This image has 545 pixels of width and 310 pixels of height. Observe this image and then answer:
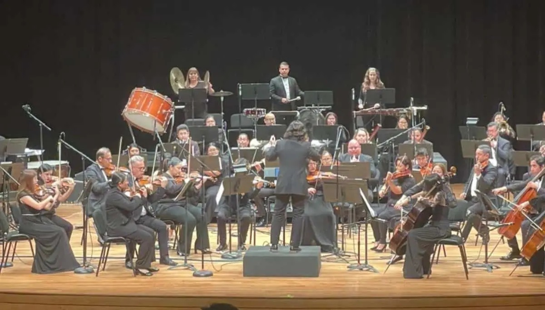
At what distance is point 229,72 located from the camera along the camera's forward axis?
30375mm

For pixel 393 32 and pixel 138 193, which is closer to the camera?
pixel 138 193

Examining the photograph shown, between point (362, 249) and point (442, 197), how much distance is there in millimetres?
3728

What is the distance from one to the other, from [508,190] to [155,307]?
618 centimetres

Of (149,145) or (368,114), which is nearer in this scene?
(368,114)

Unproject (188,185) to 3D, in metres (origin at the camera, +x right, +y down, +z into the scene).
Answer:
(-0.91, 0.33, 16.50)

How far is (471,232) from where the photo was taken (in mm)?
21875

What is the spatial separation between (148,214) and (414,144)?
5.46 m

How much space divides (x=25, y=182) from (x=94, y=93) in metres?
13.9

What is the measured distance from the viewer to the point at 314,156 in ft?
55.2

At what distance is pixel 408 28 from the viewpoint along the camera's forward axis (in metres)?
29.5

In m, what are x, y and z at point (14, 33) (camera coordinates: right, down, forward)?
(-5.07, -2.38, 29.98)

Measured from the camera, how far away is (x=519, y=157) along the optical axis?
20.9 meters

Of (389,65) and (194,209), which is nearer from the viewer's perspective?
(194,209)

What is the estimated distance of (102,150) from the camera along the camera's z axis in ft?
63.0

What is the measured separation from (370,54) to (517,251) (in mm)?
12586

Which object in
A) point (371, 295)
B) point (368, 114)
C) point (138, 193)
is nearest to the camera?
point (371, 295)

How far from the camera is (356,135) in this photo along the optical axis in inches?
883

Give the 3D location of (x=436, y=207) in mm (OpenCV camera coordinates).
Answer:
(1692, 540, 15727)

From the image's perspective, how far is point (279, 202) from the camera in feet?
55.4

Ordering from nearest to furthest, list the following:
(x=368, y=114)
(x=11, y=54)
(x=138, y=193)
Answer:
(x=138, y=193) < (x=368, y=114) < (x=11, y=54)

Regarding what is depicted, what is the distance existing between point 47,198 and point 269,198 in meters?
5.45

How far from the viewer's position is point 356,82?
30.2 metres
